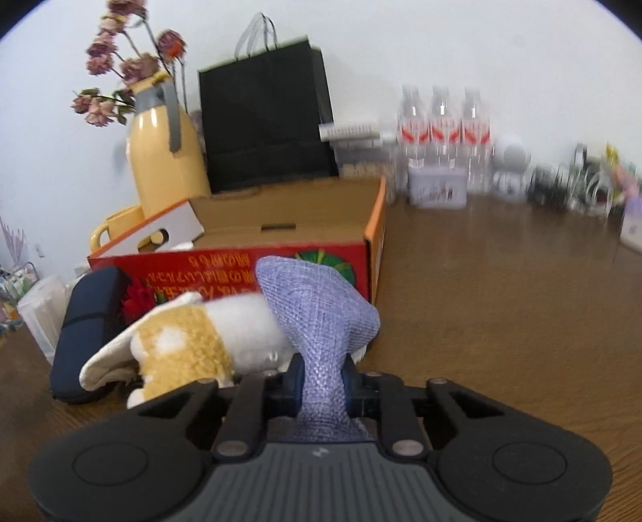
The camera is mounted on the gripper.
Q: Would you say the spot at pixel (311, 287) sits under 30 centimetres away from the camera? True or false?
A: True
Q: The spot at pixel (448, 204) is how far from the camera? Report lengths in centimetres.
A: 47.5
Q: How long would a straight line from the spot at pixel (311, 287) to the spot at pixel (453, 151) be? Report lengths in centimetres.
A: 51.9
